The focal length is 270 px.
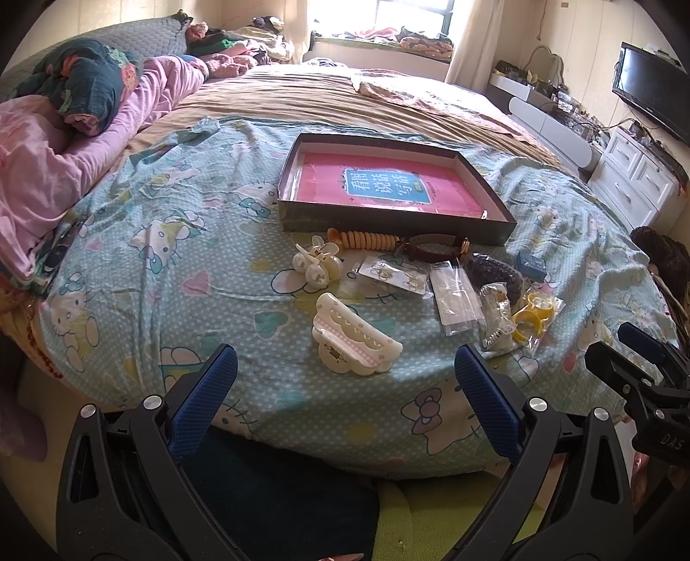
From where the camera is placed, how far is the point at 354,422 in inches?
7.28

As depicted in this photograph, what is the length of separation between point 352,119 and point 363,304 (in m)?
0.55

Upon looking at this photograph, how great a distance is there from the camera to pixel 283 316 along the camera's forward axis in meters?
0.22

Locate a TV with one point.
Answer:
[651,94]

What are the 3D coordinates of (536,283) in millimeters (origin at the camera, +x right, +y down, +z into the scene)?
(247, 10, 279)

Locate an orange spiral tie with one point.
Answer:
(362, 238)

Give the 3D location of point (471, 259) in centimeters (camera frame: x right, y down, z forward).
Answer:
(13.7, -1.8, 26.6)

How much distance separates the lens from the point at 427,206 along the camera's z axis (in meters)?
0.35

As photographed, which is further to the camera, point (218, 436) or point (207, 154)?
point (207, 154)

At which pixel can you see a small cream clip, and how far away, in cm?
[317, 263], 23.1 cm

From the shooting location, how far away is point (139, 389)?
0.579ft

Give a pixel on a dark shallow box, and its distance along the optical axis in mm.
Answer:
(495, 222), 288 mm

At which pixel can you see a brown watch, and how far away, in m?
(431,250), 0.300 m

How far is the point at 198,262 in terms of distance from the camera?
0.25 m

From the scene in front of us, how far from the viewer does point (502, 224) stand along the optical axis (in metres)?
0.29

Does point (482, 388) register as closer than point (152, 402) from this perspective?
No

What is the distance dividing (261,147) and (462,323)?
0.42 meters

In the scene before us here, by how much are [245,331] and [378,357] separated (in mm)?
113

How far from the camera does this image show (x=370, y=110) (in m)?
0.65

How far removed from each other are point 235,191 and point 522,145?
0.92m

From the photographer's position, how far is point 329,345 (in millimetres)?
189
